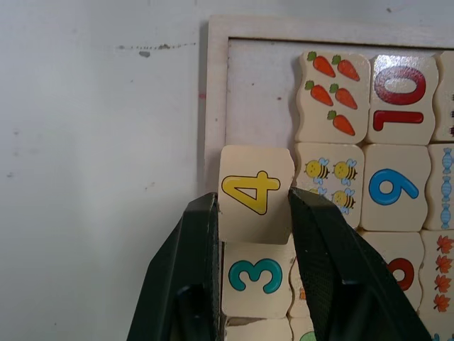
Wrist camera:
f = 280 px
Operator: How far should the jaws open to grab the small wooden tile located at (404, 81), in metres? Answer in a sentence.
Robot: The width of the small wooden tile located at (404, 81) is 0.026 meters.
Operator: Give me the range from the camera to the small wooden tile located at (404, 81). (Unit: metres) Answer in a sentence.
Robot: From the viewpoint of this photo, the small wooden tile located at (404, 81) is 0.110 meters away.
